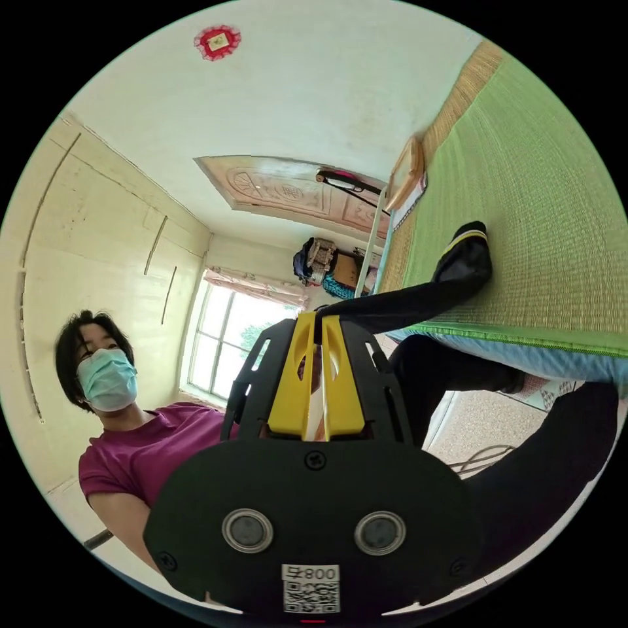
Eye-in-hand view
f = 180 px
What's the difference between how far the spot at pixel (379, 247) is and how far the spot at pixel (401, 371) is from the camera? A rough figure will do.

5ft

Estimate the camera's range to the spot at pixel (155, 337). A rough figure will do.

8ft

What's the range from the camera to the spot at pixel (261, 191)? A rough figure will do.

5ft

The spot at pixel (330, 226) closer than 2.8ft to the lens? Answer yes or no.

no

